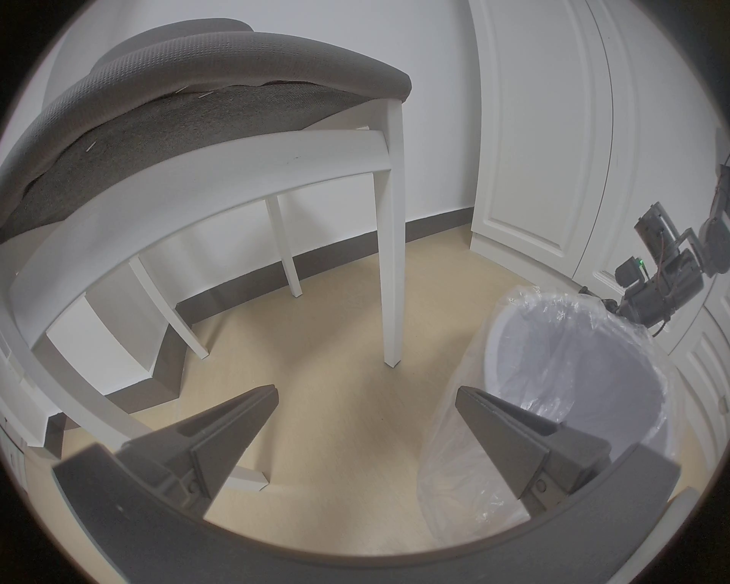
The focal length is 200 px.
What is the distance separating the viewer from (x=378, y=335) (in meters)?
0.459

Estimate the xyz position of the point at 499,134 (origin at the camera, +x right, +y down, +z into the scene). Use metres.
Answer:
(0.412, -0.487, 0.422)

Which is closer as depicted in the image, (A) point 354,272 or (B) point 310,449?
(B) point 310,449

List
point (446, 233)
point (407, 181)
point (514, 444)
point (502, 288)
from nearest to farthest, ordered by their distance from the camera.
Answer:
point (514, 444)
point (502, 288)
point (407, 181)
point (446, 233)

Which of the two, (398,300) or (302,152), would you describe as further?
(398,300)

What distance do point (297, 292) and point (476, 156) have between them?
1048 millimetres

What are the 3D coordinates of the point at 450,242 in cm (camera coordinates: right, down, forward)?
(38.4, -22.8, 82.5)

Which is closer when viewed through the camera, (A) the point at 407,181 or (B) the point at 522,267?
(B) the point at 522,267

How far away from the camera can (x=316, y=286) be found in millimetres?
639

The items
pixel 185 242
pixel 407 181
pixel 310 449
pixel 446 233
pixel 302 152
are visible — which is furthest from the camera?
pixel 446 233

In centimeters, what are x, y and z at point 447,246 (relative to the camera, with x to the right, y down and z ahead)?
(35.2, -19.5, 78.8)

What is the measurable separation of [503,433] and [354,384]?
347mm

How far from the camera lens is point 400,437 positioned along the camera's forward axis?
275 millimetres

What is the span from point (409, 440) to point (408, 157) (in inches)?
32.87

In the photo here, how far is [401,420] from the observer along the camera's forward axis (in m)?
0.299

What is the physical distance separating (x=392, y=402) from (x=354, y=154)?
36.8 centimetres

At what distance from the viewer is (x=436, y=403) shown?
0.315 metres

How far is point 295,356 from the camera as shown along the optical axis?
16.83 inches

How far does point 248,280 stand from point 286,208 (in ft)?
0.842

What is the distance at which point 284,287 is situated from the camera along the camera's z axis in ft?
2.134

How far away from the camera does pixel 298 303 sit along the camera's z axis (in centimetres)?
57.6

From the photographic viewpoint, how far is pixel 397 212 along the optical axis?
205 millimetres

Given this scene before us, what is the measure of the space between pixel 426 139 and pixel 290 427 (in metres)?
0.970
